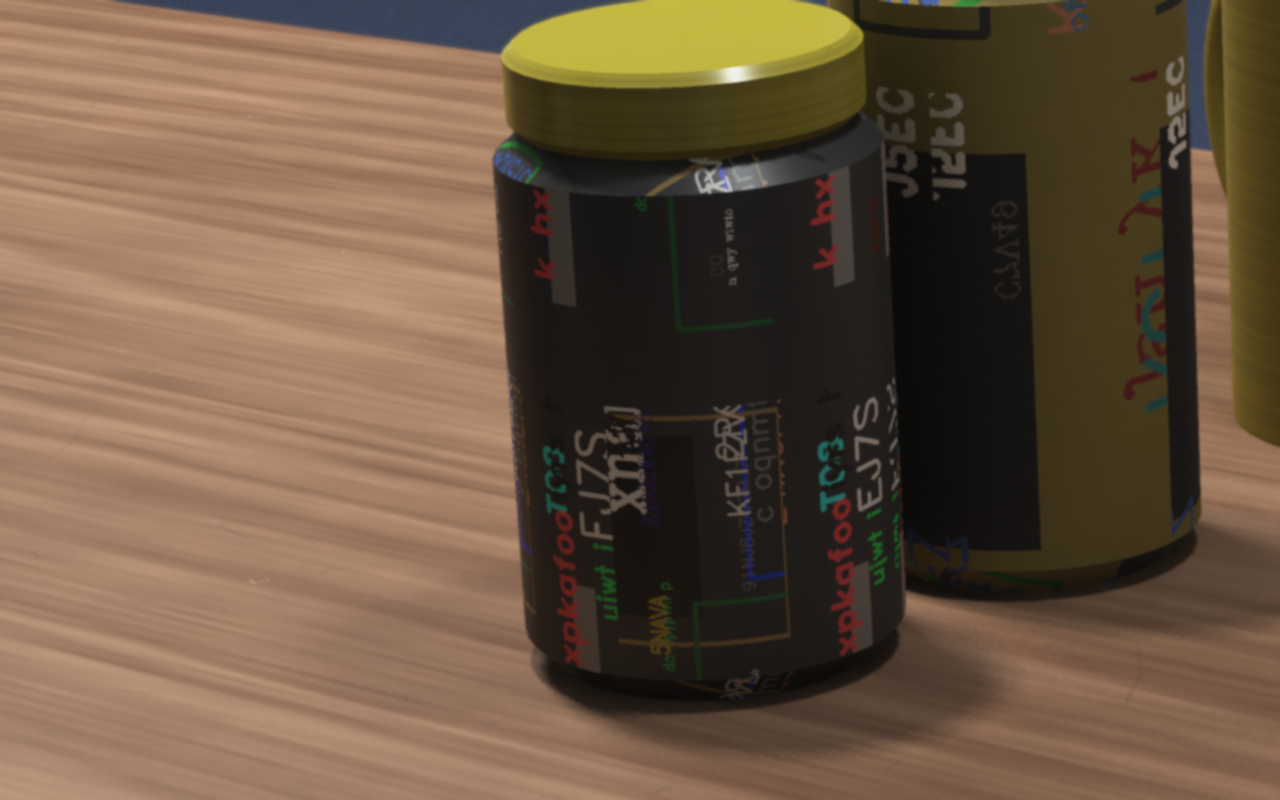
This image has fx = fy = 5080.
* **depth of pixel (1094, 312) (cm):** 91.0
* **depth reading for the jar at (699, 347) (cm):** 85.9
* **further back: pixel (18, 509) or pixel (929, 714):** pixel (18, 509)
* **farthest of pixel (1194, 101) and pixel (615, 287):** pixel (1194, 101)
